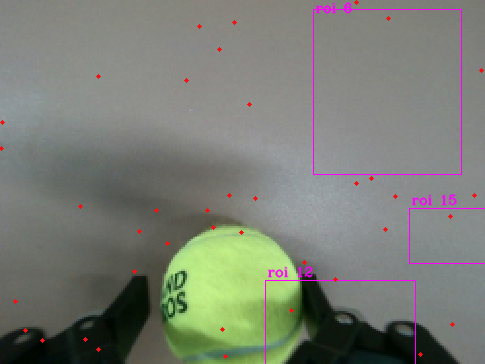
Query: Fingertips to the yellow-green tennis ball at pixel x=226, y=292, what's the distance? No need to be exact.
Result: 2 inches
